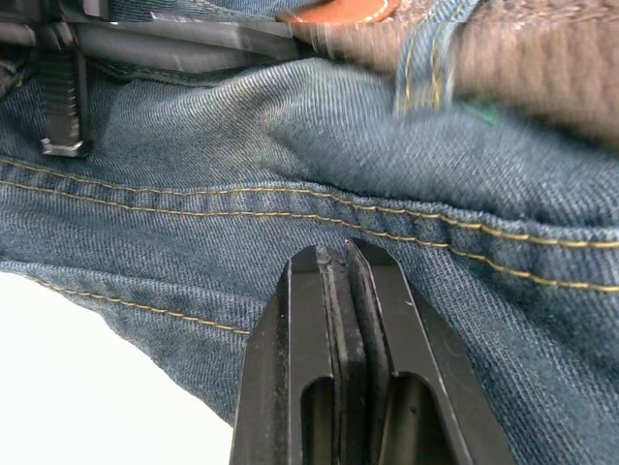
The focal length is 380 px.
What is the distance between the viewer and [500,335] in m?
0.077

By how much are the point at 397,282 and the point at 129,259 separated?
0.085 m

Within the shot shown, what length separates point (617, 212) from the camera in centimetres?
6.2

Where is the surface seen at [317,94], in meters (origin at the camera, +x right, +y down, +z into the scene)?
(0.002, -0.037, 0.101)

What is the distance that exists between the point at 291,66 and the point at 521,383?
0.096m

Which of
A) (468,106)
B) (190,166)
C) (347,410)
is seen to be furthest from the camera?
(190,166)

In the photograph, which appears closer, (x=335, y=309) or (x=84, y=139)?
(x=335, y=309)

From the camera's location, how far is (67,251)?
0.120 metres

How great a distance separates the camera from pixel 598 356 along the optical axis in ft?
0.227

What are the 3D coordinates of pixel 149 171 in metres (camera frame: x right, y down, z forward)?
(-0.053, -0.020, 0.125)

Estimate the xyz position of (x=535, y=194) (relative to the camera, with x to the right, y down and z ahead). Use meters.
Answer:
(0.043, -0.007, 0.072)

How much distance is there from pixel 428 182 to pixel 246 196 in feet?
0.176

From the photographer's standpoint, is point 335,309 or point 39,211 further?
point 39,211

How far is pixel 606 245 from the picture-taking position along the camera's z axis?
0.213 feet

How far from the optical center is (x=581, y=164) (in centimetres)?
7.3

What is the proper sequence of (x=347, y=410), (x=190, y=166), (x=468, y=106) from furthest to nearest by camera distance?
(x=190, y=166), (x=468, y=106), (x=347, y=410)

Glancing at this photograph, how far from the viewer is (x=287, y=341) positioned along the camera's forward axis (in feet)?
0.201

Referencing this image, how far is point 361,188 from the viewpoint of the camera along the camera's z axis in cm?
9.7

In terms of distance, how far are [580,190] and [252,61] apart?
3.52 inches

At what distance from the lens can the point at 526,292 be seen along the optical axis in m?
0.074

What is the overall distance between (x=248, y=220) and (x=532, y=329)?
0.076m

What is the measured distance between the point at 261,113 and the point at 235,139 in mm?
11

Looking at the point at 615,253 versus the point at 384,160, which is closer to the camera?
the point at 615,253
